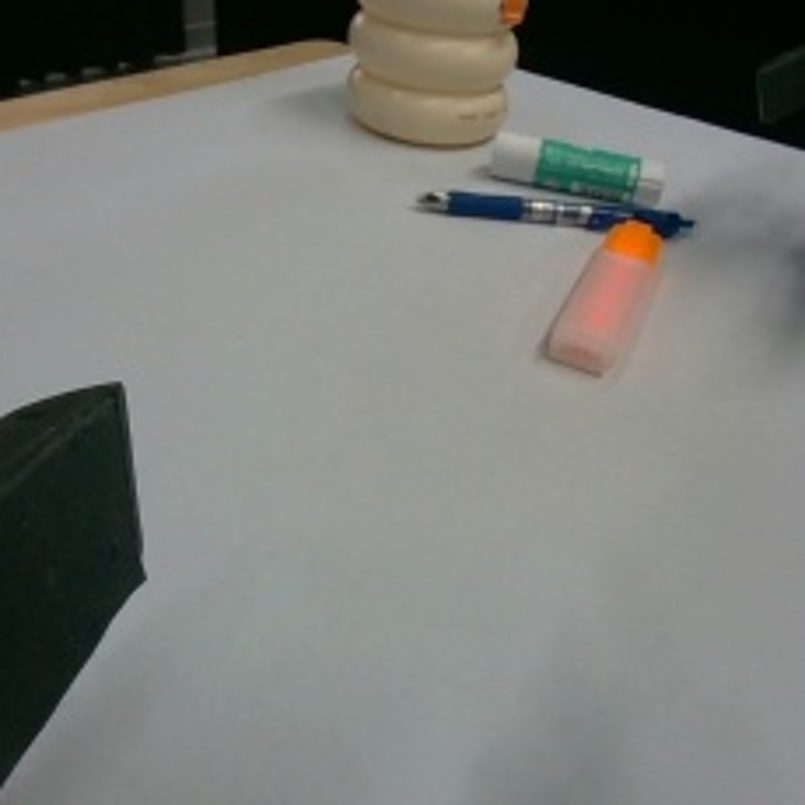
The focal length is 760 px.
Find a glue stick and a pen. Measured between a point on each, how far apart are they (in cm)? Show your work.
Glue stick: pixel (600, 316), depth ≈ 30.0 cm
Pen: pixel (512, 208), depth ≈ 39.1 cm
Gap across the image ≈ 6.9 cm
Depth gap = 39.1 − 30.0 = 9.1 cm
Straight-line distance = √(gap across the image² + depth gap²) = √(6.9² + 9.1²) = 11.4 cm
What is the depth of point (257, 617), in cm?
18.5
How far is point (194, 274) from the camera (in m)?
0.31
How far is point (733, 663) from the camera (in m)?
0.19
